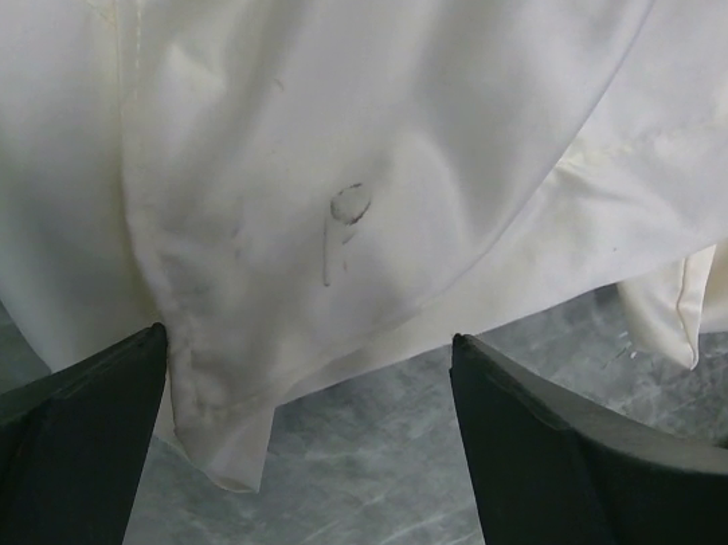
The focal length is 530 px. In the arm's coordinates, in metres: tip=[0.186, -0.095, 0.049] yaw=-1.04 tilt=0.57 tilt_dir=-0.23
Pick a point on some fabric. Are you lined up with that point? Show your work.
Fabric: at (332, 161)
Spot straight below the gripper: (292, 319)
Offset right in the picture ≈ 0.015 m
Offset up in the picture ≈ 0.046 m
Picture right, in the arm's axes = (cos(yaw), sin(yaw)) = (cos(-1.04), sin(-1.04)) = (0.506, -0.862)
Picture up, in the arm's axes = (-sin(yaw), cos(yaw)) = (0.862, 0.506)
Move = offset right · picture right + offset up · picture up = 0.015 · (0.506, -0.862) + 0.046 · (0.862, 0.506) = (0.047, 0.010) m
Goal = tip + move = (0.186, -0.095) + (0.047, 0.010) = (0.233, -0.085) m
Length of the move = √(0.047² + 0.010²) = 0.048 m
Lined up (within 0.02 m)? 0.048 ≥ 0.02, so no
